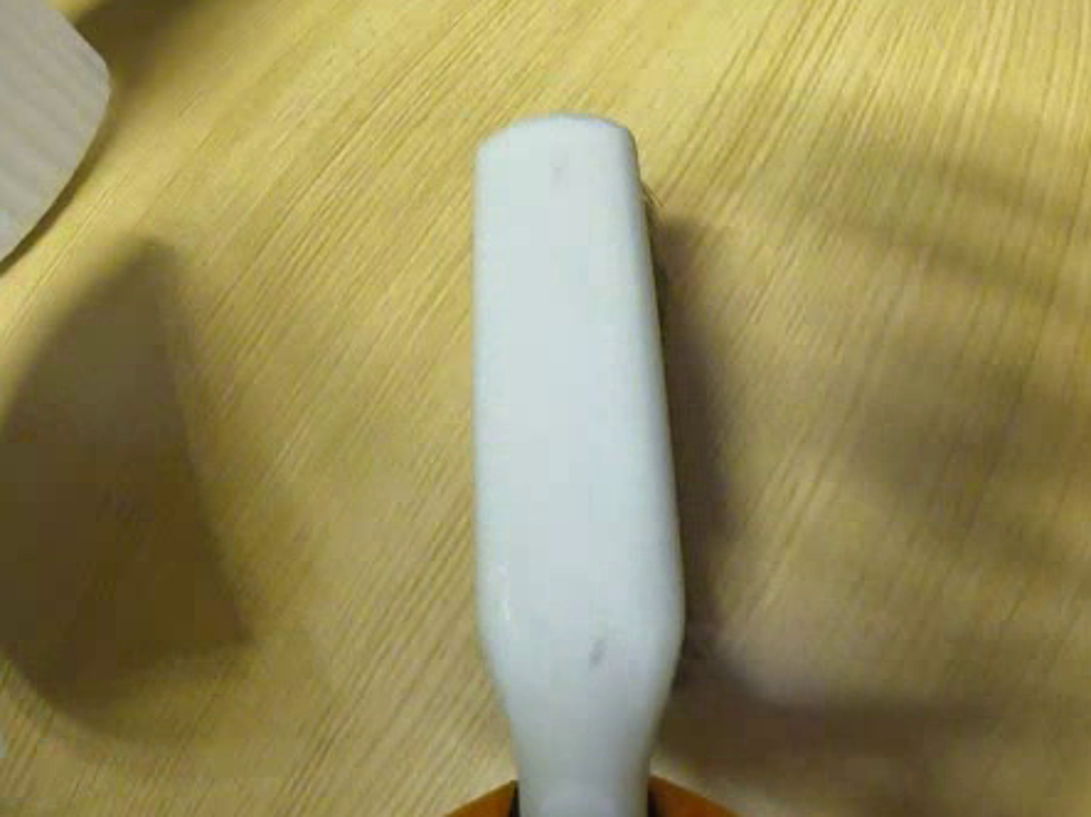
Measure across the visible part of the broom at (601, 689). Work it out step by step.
True size ≈ 2.5 cm
Edges: (494, 693), (671, 688)
Size in pixels = √((671 - 494)² + (693 - 688)²) = 177 px
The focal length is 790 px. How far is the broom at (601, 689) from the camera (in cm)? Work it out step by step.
Depth = focal length × true size / size in pixels = 790 × 2.5 / 177 = 11.2 cm
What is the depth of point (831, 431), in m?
0.180
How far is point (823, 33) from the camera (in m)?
0.210
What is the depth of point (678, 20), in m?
0.224
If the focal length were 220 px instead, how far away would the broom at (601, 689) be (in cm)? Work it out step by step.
Depth = focal length × true size / size in pixels = 220 × 2.5 / 177 = 3.1 cm
